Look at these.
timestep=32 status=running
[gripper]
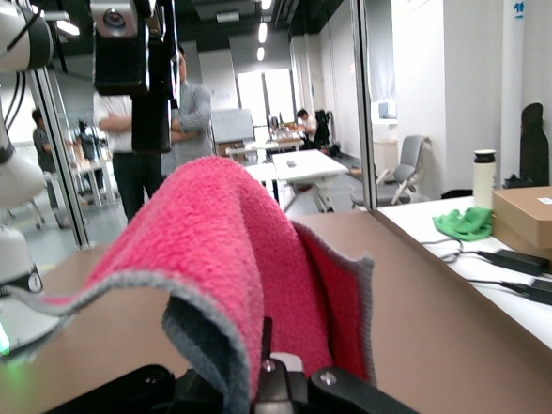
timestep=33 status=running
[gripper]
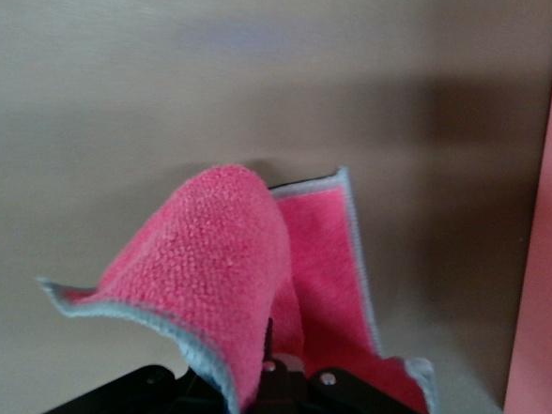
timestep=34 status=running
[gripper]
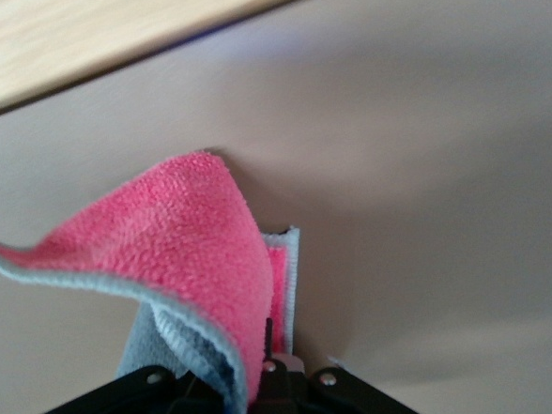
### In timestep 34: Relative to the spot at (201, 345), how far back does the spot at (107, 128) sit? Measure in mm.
43mm.

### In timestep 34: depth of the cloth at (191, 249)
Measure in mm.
111mm.

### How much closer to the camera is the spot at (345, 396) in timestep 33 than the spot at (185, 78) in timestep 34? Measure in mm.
38mm.

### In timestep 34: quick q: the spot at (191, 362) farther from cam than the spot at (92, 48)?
No.

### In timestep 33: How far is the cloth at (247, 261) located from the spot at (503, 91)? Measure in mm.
141mm.

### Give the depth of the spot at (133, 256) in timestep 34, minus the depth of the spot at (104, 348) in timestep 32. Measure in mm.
-620mm.

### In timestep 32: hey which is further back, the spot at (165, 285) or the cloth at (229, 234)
The cloth at (229, 234).

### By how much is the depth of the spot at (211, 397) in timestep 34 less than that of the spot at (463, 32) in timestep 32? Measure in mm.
2322mm.

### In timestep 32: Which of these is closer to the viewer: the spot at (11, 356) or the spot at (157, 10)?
The spot at (157, 10).

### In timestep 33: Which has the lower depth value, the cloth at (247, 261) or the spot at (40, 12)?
The cloth at (247, 261).

